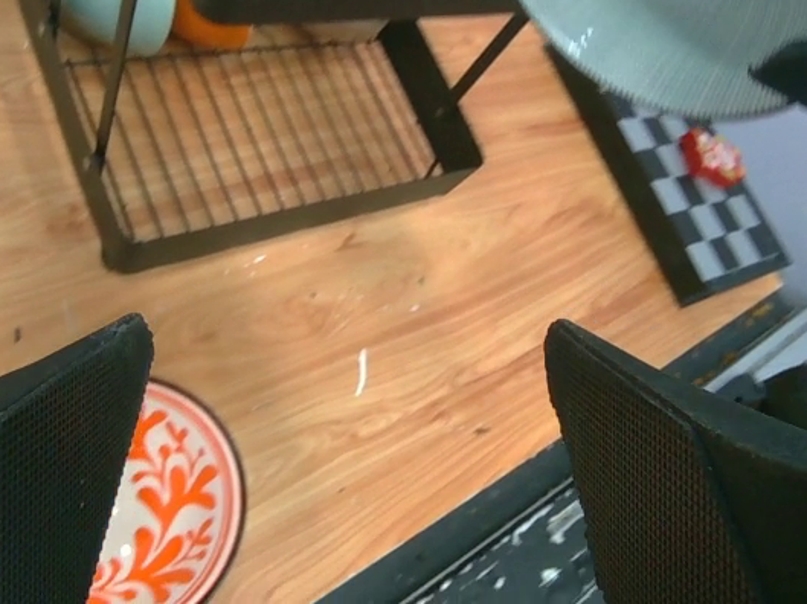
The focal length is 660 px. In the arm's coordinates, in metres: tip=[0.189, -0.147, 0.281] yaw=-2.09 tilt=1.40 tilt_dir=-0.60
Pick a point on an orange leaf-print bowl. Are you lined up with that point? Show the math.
Orange leaf-print bowl: at (173, 536)
Spot straight below the gripper: (155, 483)
Gap right in the picture ≈ 0.012 m
Gap up in the picture ≈ -0.025 m
Picture right, in the arm's axes = (cos(yaw), sin(yaw)) = (cos(-2.09), sin(-2.09)) = (-0.496, -0.868)
Picture up, in the arm's axes = (-sin(yaw), cos(yaw)) = (0.868, -0.496)
Move = gap right · picture right + gap up · picture up = 0.012 · (-0.496, -0.868) + (-0.025) · (0.868, -0.496) = (-0.028, 0.002) m
New position = tip + move = (0.189, -0.147) + (-0.028, 0.002) = (0.161, -0.145) m
Distance to move = √((-0.028)² + 0.002²) = 0.028 m
Lined up (within 0.02 m)? 0.028 ≥ 0.02, so no
